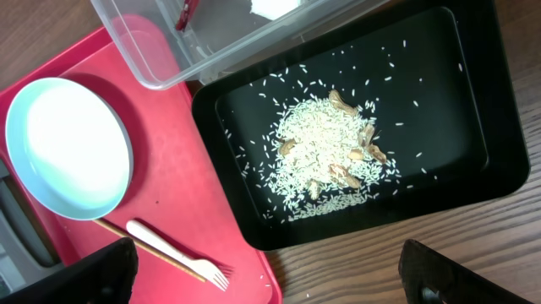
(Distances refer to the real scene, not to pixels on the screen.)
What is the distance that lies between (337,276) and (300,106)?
0.208 meters

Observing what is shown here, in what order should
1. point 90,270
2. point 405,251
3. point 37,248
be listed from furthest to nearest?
1. point 37,248
2. point 405,251
3. point 90,270

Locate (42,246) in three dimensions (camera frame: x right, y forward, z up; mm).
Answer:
(-338, 407, -142)

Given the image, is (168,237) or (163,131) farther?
(168,237)

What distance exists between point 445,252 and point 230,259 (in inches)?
9.84

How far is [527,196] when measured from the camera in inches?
10.47

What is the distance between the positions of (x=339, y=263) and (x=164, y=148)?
252mm

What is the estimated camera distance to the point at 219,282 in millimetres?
360

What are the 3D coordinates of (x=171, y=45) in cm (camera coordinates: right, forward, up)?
(-10.2, 28.8, 11.2)

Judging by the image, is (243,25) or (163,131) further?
(163,131)

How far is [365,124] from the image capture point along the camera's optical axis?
0.915 feet

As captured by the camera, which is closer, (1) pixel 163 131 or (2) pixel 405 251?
(2) pixel 405 251

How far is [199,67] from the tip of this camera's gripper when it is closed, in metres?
0.153

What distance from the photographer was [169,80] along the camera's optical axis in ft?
0.683

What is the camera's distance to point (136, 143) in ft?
1.119

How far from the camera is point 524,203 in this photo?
0.880 feet

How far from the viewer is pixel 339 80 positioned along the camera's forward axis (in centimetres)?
27.6

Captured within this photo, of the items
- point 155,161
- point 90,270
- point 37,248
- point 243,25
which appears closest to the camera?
point 90,270

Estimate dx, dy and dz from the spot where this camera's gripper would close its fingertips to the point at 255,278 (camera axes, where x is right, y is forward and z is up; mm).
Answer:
(-15, 256, -128)

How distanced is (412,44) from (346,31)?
6.5cm

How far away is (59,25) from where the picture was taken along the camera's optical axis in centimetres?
33.0

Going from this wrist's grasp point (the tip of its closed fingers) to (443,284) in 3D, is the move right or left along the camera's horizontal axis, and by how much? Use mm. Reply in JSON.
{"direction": "right", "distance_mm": 47}

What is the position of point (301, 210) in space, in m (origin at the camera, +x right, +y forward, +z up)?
(0.039, 0.317, -0.068)

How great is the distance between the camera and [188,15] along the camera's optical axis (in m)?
0.273

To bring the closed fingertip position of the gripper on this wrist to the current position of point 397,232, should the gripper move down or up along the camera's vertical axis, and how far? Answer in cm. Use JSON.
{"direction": "down", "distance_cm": 5.5}

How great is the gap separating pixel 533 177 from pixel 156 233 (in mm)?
426

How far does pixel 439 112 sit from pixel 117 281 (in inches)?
11.38
